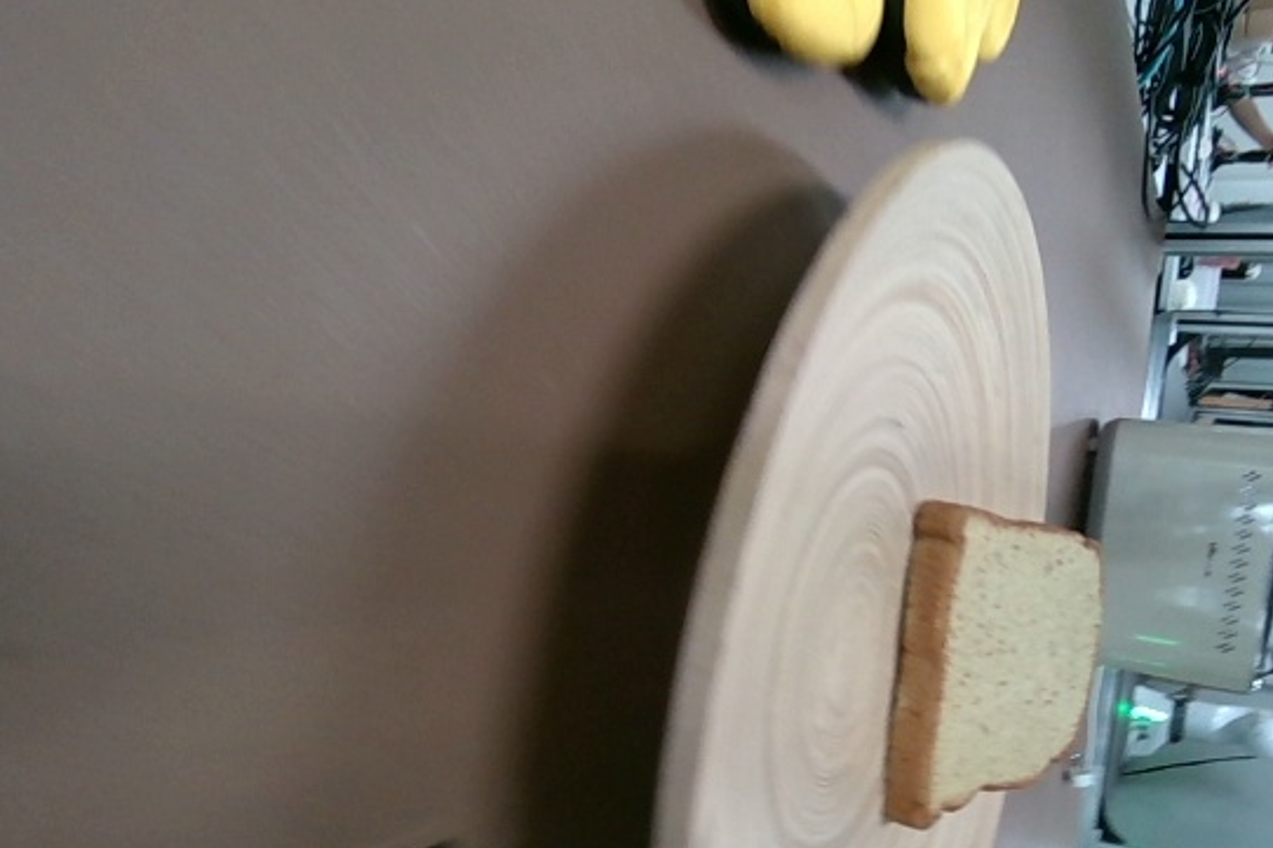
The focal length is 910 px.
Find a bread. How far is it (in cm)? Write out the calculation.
Location: (1004, 593)
Edges: (982, 787), (1012, 521)
Size in pixels = sqrt((1012 - 982)**2 + (787 - 521)**2) = 268 px
Actual size ~ 10.3 cm
Depth = focal length * actual size / size in pixels = 910 * 10.3 / 268 = 35.0 cm
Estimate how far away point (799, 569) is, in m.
0.217
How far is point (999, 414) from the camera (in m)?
0.349
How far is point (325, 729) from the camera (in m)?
0.124
